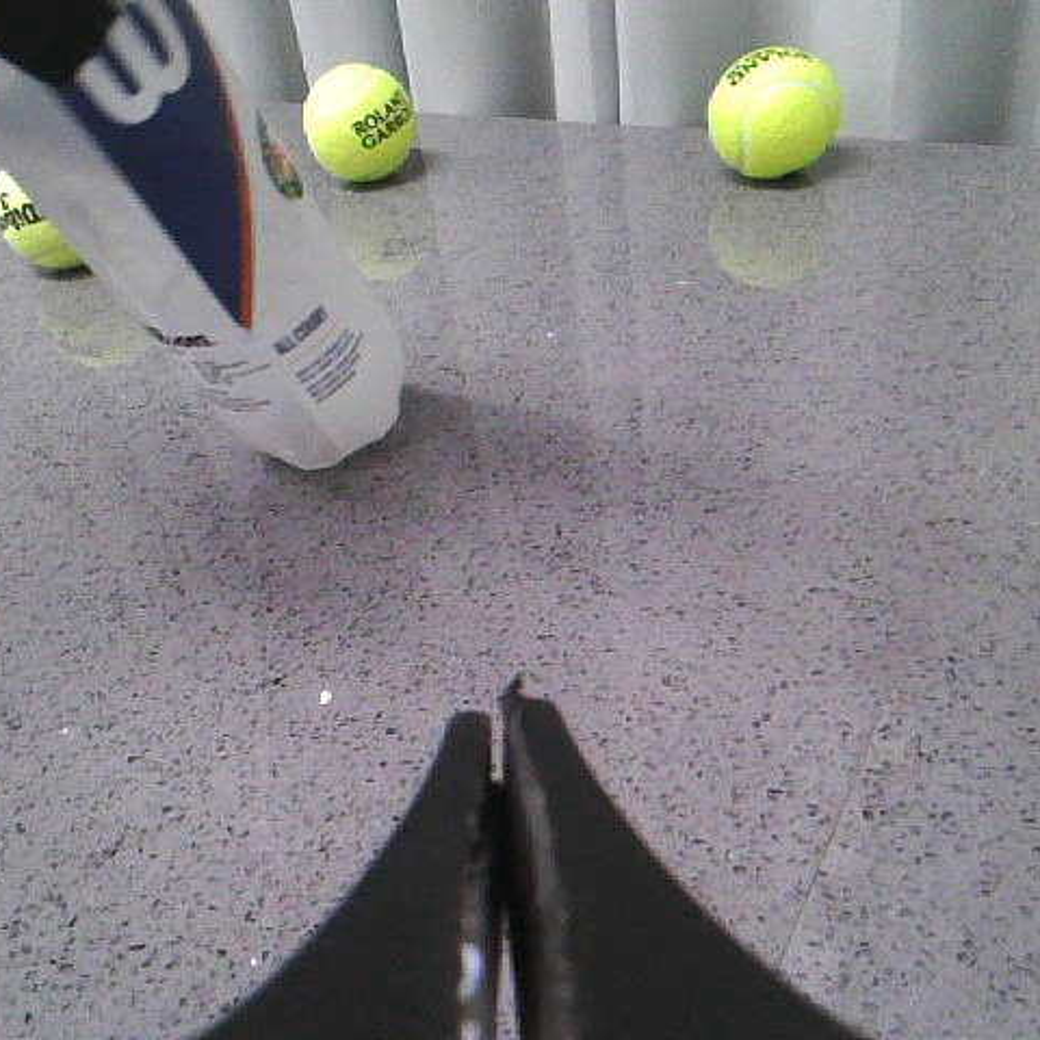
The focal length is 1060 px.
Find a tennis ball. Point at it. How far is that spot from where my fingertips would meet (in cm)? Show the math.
Where the fingertips would meet: pixel (512, 787), depth: about 11.7 cm
Tennis ball: pixel (778, 98), depth: about 55.1 cm
Ahead = object depth - fingertip depth = 55.1 - 11.7 = 43.4 cm
Right of the fingertips: about 14.8 cm
Down from the fingertips: about -23.5 cm
Straight-line distance = sqrt(ahead^2 + right^2 + down^2) = sqrt(43.4^2 + 14.8^2 + (-23.5)^2) = 51.5 cm
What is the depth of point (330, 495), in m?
0.403
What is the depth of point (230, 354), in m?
0.353
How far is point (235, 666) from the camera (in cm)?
33.7
